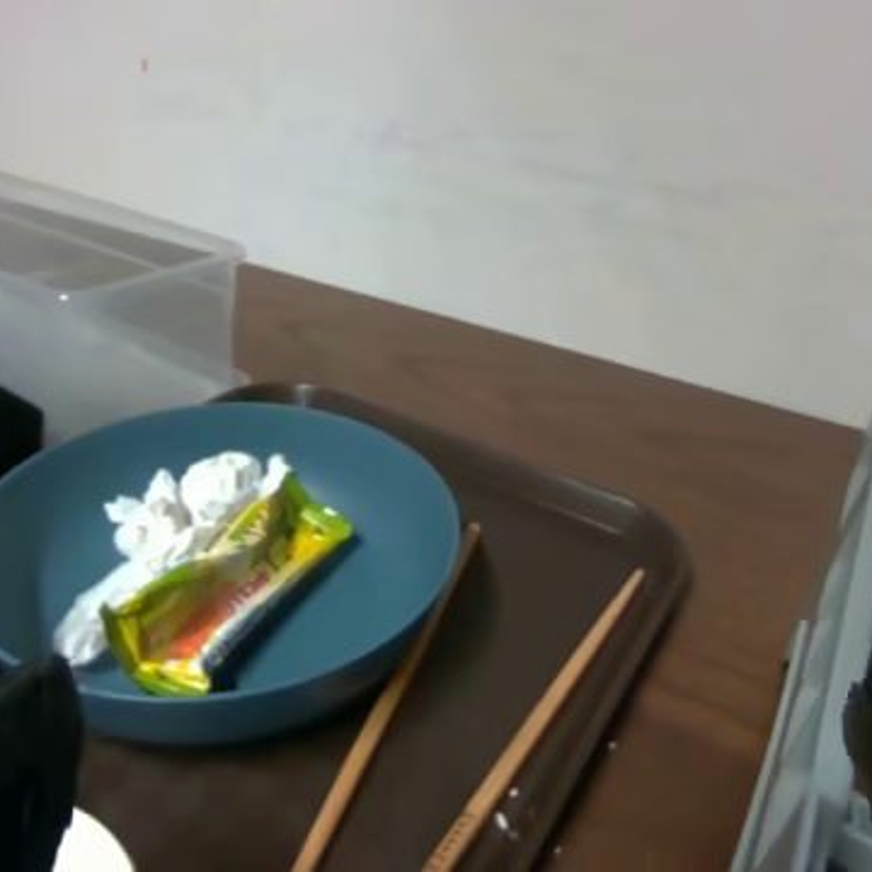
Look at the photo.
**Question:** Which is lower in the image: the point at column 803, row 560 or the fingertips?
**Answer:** The fingertips

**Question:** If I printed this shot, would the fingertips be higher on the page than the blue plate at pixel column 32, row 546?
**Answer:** No

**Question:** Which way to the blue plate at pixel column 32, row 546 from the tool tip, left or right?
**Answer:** Left

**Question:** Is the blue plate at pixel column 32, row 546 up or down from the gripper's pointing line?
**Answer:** Down

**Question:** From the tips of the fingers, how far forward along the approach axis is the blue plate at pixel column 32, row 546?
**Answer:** 21.5 centimetres

